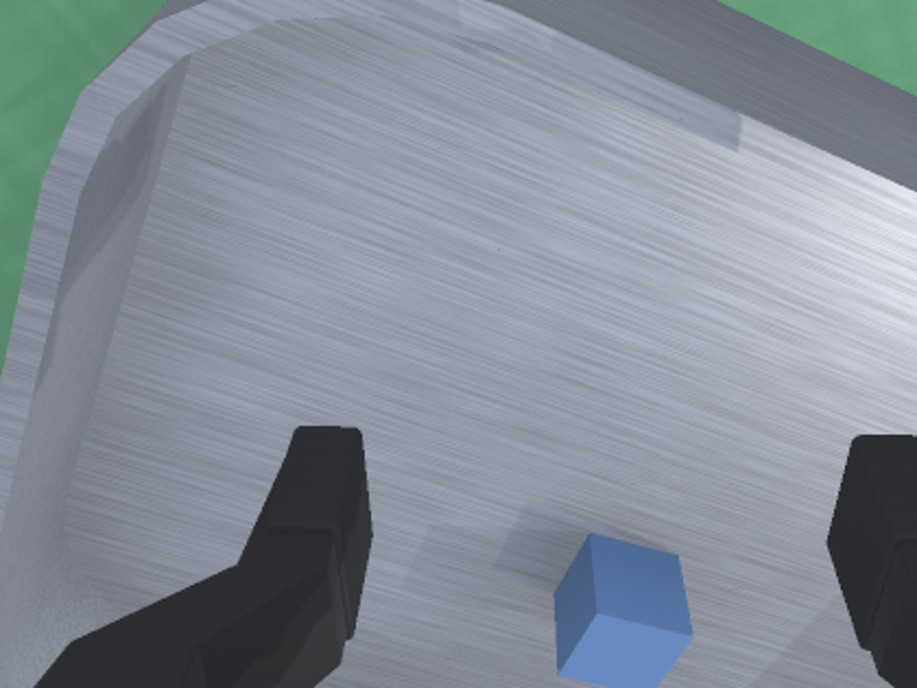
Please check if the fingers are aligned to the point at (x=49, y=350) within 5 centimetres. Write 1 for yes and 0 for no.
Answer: 0
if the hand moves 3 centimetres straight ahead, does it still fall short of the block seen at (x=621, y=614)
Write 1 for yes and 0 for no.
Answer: 1
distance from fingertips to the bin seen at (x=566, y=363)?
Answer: 8.8 centimetres
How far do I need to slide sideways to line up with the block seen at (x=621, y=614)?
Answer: 1.2 centimetres right
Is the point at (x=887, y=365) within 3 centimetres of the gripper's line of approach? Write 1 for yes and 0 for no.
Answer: 0
